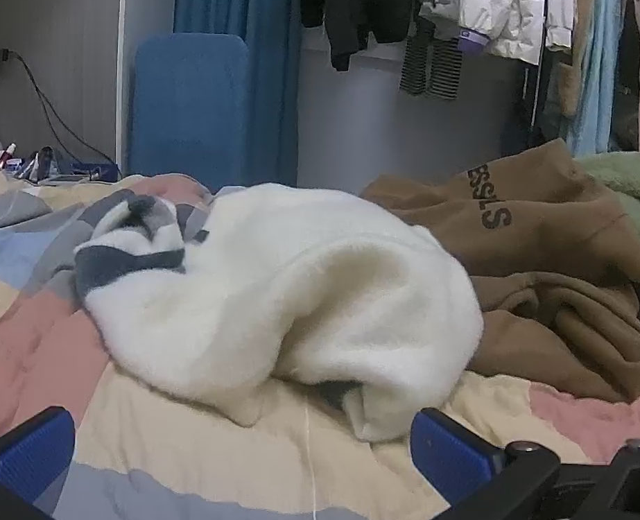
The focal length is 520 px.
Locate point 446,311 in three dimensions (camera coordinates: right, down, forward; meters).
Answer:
(0.113, 0.045, 0.454)

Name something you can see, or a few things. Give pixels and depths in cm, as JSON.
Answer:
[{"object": "brown hoodie", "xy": [550, 266], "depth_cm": 64.6}, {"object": "blue chair", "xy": [190, 107], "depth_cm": 159.9}, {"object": "crumpled white fleece garment", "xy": [287, 287], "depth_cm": 44.7}]

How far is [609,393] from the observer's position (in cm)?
50.8

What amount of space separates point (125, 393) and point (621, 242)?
63.3cm

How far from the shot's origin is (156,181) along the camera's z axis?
96.4 centimetres

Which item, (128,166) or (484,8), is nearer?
(484,8)

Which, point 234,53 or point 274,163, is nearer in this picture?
point 234,53

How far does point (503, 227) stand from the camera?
0.667m

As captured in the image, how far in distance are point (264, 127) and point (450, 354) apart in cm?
216.7

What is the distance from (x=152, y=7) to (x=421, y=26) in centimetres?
112.3

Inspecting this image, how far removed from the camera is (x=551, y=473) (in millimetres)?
85

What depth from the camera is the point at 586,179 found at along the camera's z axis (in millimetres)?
722

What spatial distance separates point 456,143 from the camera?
2.528m

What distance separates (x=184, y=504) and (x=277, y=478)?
7.7 cm

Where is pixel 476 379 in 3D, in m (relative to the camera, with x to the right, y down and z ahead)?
(0.163, 0.119, 0.507)

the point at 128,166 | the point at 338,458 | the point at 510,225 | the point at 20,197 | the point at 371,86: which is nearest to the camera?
the point at 338,458

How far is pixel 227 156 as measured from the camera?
5.408 ft

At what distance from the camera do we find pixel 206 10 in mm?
2228
